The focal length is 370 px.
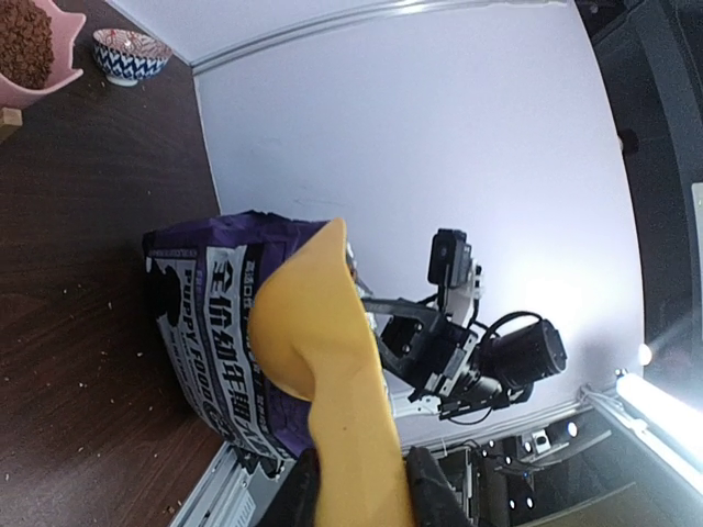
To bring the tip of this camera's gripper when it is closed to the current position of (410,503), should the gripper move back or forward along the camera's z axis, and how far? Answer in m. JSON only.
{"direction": "back", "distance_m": 0.022}

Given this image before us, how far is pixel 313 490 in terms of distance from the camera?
0.074 m

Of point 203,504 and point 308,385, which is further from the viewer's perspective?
point 203,504

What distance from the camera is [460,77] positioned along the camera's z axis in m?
0.718

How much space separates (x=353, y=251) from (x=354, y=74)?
0.393 metres

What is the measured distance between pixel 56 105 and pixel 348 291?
0.415 meters

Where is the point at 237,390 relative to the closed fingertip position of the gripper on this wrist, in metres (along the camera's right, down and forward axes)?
(-0.101, 0.041, 0.187)

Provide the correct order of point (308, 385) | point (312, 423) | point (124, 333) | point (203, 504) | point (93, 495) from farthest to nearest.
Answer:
point (203, 504), point (124, 333), point (93, 495), point (308, 385), point (312, 423)

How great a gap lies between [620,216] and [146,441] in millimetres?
1011

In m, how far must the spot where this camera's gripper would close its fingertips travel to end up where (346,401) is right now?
0.020

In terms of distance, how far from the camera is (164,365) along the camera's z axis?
41.3cm

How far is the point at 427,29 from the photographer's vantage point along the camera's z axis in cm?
70.5

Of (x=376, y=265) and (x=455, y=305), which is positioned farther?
(x=376, y=265)

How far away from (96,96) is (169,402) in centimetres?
40.5

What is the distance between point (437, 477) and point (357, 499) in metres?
0.020

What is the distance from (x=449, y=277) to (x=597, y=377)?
0.750m

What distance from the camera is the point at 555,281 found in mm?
768

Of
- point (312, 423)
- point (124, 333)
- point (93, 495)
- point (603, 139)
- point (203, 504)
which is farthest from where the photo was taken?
point (603, 139)

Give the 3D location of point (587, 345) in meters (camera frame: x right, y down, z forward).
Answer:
(0.556, 0.172, 0.783)

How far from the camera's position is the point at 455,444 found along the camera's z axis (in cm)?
81.2

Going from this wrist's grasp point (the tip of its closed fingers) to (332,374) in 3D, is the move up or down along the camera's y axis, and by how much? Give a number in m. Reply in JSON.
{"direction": "up", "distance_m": 0.024}

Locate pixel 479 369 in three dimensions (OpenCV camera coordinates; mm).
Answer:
(118, 94, 348)

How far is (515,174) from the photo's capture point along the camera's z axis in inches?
29.21

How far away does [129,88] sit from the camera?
0.429 metres

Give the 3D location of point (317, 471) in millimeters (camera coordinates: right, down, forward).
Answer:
(-10, 48, 82)

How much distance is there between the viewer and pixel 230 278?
0.265 meters
